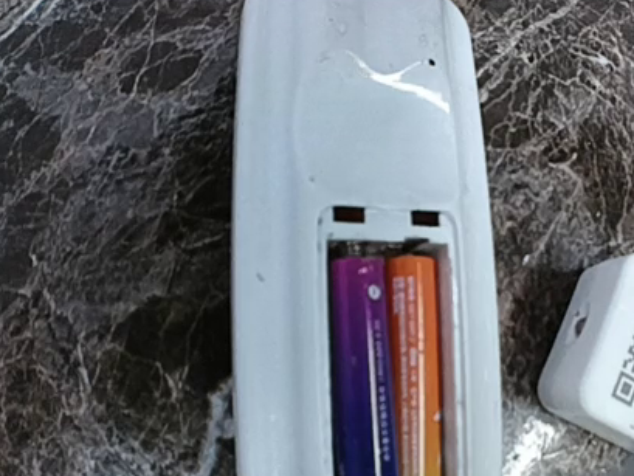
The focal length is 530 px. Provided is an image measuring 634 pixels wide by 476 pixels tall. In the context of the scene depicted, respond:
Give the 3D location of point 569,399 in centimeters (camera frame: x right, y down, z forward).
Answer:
(4.7, 3.0, 8.8)

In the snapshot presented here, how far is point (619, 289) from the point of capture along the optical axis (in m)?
0.09

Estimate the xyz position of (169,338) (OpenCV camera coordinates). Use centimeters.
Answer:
(-3.0, 2.0, 10.3)

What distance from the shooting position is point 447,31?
0.10 metres

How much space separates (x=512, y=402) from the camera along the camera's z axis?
10.4 cm

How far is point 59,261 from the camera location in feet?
0.35

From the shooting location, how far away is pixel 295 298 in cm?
8.3

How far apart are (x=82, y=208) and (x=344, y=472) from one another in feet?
0.25

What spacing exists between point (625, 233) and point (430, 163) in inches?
2.41

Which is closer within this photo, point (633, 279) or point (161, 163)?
point (633, 279)

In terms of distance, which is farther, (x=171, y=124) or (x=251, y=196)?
(x=171, y=124)

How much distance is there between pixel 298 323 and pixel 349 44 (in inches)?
2.04

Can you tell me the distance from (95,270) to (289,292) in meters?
0.05

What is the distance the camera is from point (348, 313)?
83 mm

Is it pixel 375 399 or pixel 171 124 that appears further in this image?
pixel 171 124

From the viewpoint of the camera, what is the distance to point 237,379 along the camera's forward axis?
82 mm

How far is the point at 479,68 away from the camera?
0.402ft

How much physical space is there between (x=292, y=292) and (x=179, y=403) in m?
0.04

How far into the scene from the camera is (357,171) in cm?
8.9

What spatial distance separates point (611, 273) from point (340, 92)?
0.208ft

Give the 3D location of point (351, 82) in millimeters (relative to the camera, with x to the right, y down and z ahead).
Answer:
(6, -28, 93)
